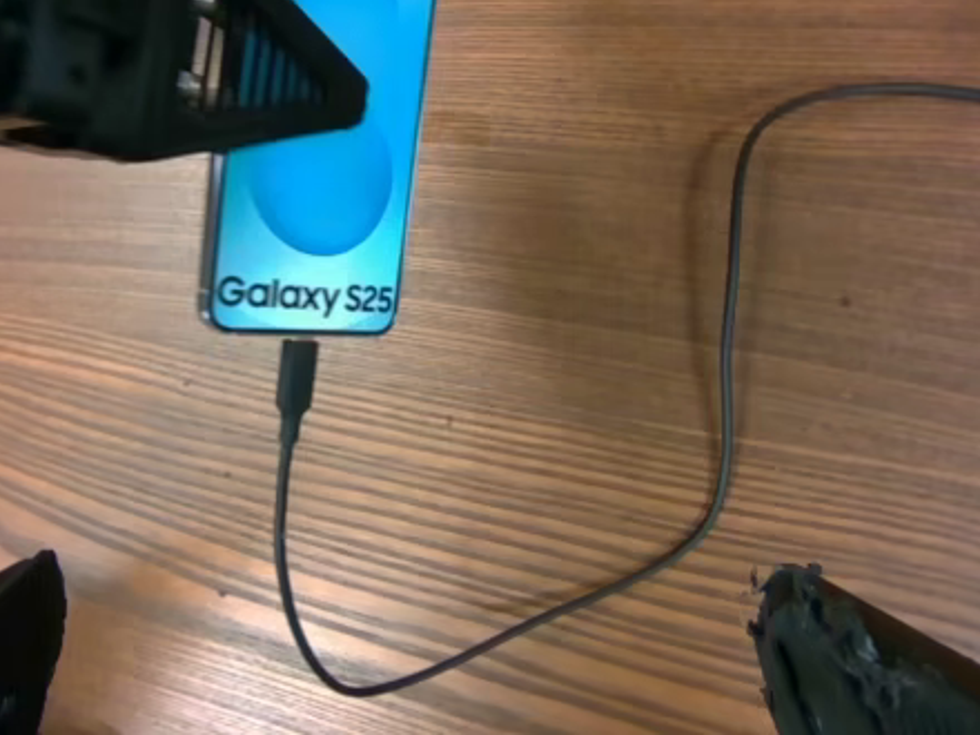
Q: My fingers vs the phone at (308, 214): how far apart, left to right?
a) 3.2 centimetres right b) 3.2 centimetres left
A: b) 3.2 centimetres left
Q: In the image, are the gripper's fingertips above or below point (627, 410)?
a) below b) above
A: a) below
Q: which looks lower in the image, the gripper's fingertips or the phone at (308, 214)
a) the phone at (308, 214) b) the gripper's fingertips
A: b) the gripper's fingertips
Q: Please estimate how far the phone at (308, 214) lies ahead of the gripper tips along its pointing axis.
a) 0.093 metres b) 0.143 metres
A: b) 0.143 metres
